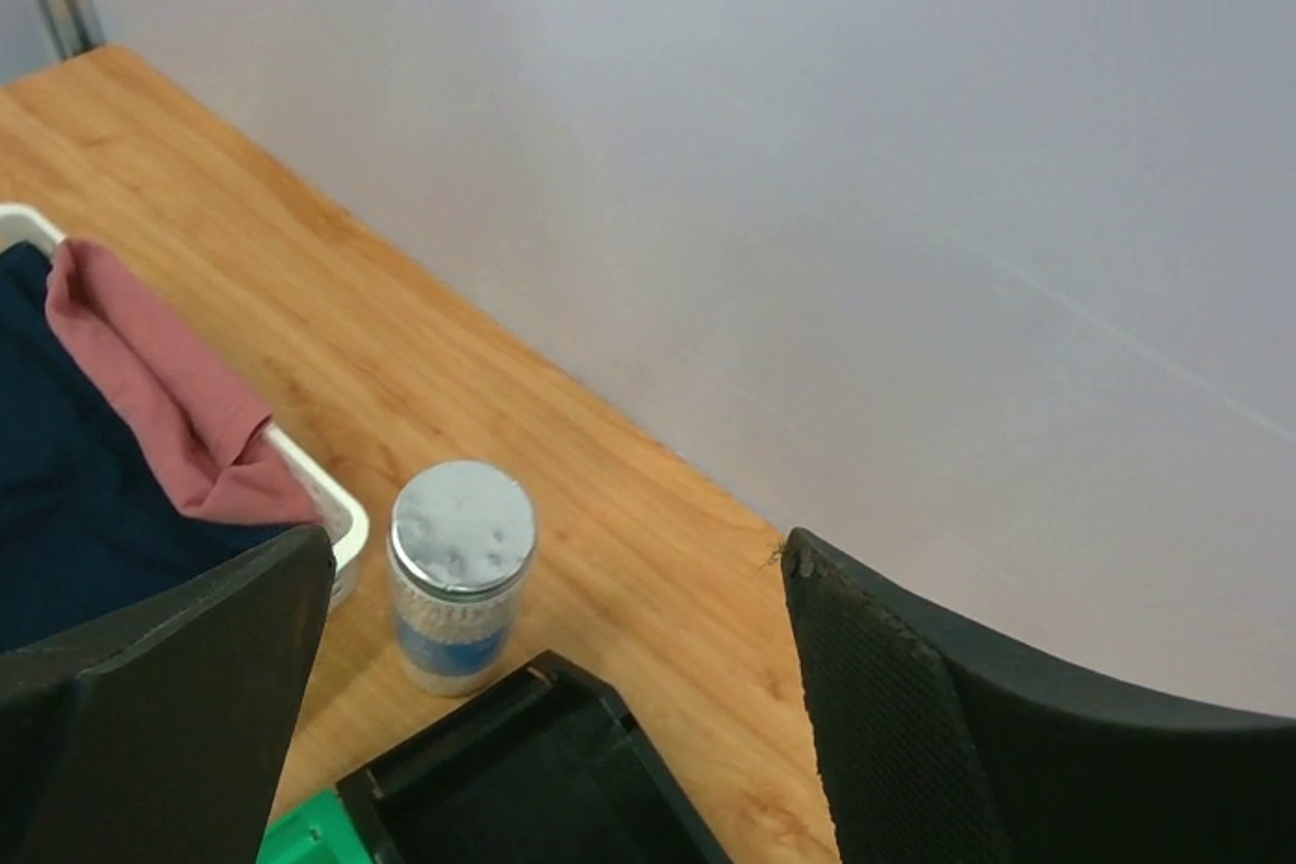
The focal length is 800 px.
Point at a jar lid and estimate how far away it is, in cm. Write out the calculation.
Location: (464, 533)
Endpoints: (392, 528), (534, 528)
Size in the image = 534 − 392 = 142 px
Physical size ≈ 5.5 cm
Depth = focal length × physical size ÷ size in the image = 800 × 5.5 ÷ 142 = 31.0 cm
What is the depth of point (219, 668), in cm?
10.7
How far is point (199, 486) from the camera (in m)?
0.370
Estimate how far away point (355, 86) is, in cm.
50.0
